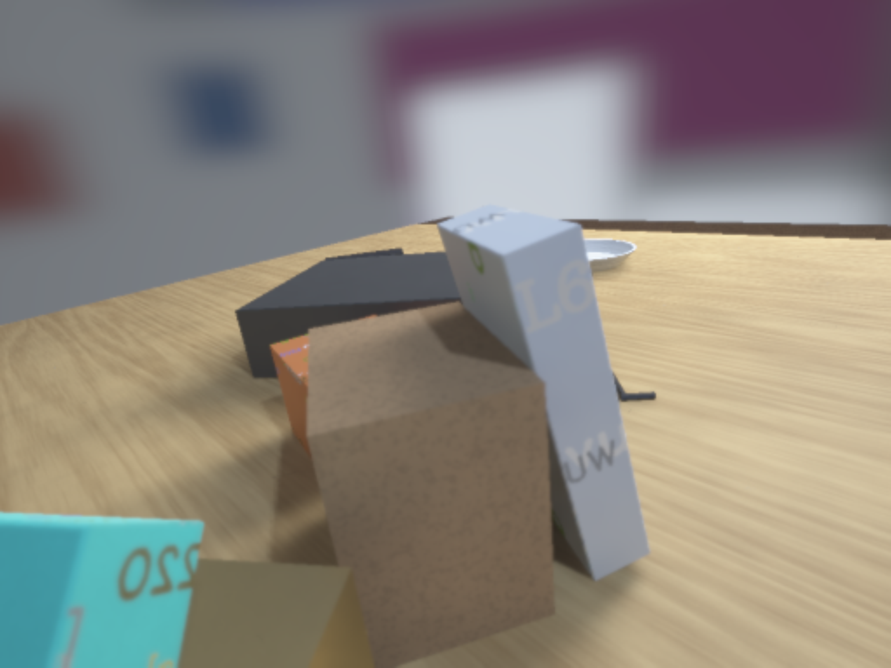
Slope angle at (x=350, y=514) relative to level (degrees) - 90 degrees
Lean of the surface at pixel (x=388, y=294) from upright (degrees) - 88 degrees
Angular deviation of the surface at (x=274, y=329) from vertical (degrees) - 0 degrees
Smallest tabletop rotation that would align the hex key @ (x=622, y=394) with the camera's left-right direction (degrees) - 86 degrees
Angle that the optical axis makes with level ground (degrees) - 21 degrees
